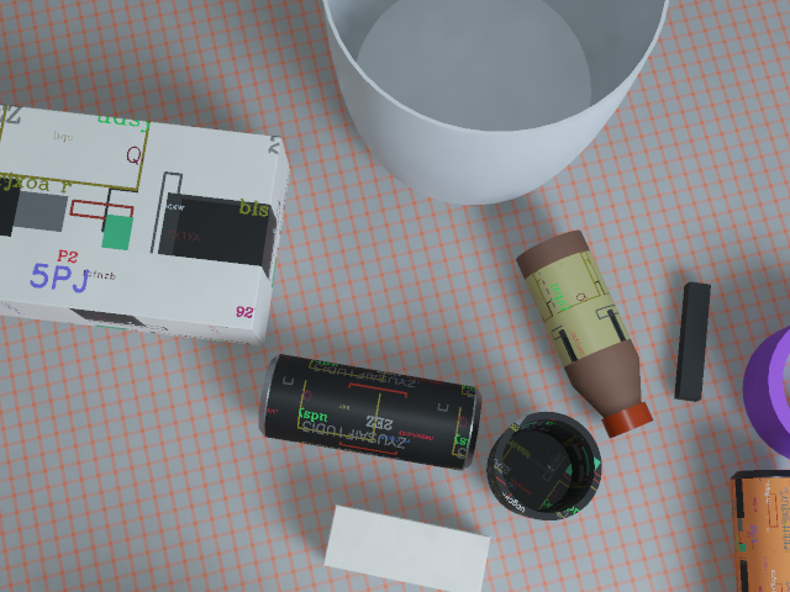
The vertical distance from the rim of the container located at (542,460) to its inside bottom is 2.6 inches.
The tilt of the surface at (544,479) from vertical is 90 deg.
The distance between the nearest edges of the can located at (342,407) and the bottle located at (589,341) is 2.2 inches.
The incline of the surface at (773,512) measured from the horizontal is 24 deg.
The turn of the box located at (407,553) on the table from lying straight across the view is 11 deg.
